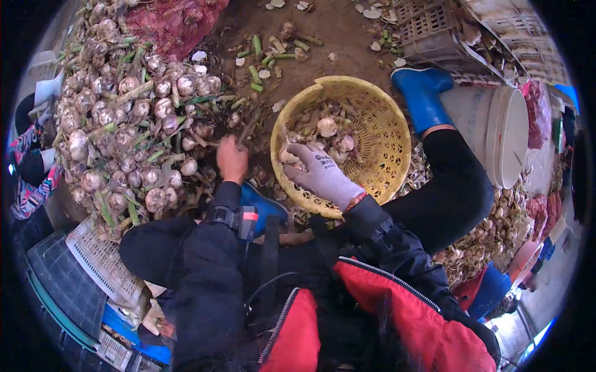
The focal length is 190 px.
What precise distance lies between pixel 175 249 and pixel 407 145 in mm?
530

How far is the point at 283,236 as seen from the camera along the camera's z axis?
43.8 centimetres

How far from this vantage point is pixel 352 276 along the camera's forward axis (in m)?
0.205

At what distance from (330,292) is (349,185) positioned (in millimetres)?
202

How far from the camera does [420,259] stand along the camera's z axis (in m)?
0.237

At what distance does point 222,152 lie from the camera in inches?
16.00

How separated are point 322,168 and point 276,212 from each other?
24.2 centimetres

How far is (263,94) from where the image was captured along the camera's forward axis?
1.610 ft

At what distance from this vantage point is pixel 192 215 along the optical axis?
0.569 metres

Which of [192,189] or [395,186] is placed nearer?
[395,186]

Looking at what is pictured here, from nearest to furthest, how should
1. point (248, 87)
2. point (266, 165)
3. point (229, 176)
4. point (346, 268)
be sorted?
1. point (346, 268)
2. point (229, 176)
3. point (248, 87)
4. point (266, 165)

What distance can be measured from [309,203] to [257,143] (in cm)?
23.1

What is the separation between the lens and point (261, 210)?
0.472m

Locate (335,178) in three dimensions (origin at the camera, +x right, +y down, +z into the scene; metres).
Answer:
(0.061, -0.001, 0.299)

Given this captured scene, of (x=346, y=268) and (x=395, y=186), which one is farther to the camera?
(x=395, y=186)

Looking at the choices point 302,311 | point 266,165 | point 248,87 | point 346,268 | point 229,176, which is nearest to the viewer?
point 302,311

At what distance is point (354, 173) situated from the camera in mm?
553

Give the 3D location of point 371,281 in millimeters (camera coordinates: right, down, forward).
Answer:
(84, 115, 179)

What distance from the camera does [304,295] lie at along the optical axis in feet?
0.655

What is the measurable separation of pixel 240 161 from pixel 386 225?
0.327m

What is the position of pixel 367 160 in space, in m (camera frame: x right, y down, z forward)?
(0.212, -0.056, 0.539)

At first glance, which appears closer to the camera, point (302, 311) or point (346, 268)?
point (302, 311)

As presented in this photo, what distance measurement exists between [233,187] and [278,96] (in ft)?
0.936
